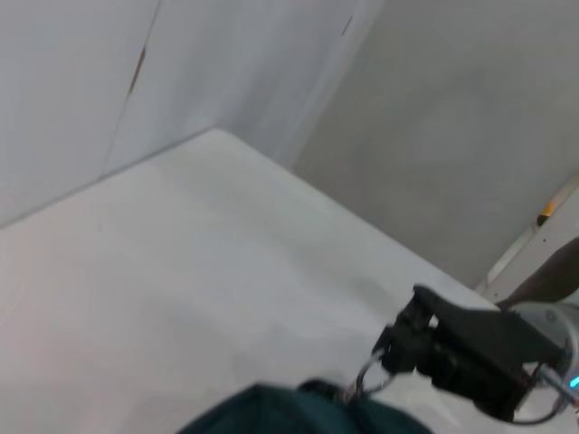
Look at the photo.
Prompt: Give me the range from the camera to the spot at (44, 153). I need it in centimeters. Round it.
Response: 44cm.

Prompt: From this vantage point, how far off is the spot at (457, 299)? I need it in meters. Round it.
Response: 0.74m.

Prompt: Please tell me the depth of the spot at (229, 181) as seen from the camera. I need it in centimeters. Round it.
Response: 70cm.

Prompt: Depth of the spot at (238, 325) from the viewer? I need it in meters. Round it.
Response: 0.51m.

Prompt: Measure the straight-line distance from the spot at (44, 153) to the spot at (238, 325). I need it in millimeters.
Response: 220mm.

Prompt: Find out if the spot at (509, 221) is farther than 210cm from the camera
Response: No.

